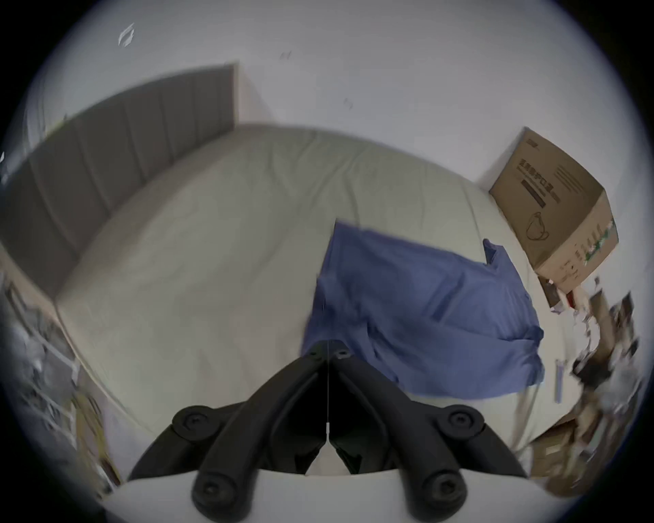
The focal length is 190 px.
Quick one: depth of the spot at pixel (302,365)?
about 8.0 cm
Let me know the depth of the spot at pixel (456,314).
about 31.5 cm
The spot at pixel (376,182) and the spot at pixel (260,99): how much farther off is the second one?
about 13.3 cm
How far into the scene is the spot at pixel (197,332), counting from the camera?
about 24.3 cm
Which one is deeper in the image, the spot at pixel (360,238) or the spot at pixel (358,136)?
the spot at pixel (358,136)
